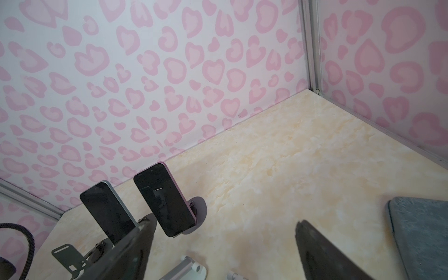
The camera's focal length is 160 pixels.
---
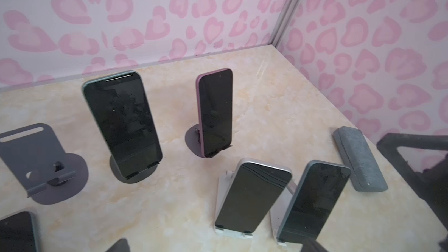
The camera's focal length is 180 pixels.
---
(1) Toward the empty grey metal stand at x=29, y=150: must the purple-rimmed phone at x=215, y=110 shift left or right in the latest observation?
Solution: Left.
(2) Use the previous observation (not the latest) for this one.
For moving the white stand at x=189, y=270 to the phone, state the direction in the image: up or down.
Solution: Up.
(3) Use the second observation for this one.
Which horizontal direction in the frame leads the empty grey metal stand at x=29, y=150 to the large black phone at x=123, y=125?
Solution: Right.
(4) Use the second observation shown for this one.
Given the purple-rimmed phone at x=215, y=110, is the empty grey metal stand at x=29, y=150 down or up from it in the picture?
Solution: Down.
